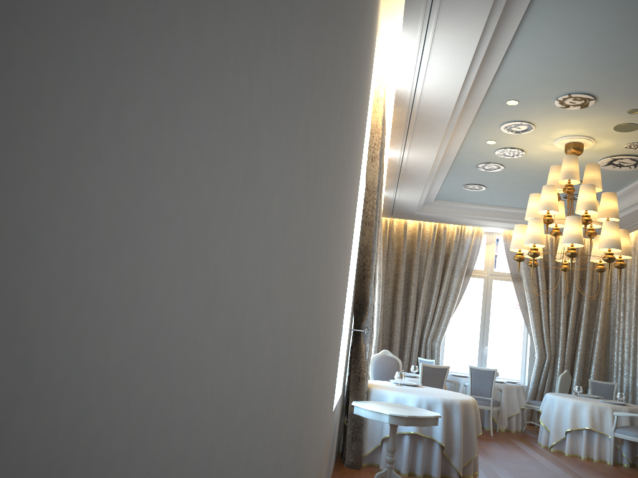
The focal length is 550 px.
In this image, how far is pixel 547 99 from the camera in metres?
6.36

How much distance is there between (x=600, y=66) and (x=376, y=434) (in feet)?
14.7

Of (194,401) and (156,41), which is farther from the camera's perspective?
(194,401)

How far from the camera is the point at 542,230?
6957mm

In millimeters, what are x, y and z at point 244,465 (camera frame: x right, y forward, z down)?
(-149, 1107, 454)

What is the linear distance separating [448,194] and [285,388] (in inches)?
385

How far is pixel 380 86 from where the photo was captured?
597cm

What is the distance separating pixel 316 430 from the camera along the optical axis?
2871 millimetres

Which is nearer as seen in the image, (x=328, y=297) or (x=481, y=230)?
(x=328, y=297)

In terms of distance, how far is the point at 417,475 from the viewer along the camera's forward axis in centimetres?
582

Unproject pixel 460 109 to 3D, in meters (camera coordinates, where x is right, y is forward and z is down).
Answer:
(1.65, 6.44, -1.51)

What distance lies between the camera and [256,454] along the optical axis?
48.2 inches

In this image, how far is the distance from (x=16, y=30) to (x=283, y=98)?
31.5 inches

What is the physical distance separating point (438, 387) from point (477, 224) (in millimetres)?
5086

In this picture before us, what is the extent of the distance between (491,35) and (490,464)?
510 centimetres

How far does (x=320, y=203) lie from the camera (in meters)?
1.94

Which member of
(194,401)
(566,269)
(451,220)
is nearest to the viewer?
(194,401)

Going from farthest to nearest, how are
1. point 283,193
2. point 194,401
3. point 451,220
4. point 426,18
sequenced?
point 451,220 → point 426,18 → point 283,193 → point 194,401

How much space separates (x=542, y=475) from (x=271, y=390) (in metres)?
6.50

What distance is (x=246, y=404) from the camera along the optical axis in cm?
106

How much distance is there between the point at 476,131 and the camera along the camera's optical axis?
757 centimetres

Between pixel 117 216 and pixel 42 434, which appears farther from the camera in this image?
pixel 117 216

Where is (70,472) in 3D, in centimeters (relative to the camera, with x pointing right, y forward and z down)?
(-19, 43, 18)
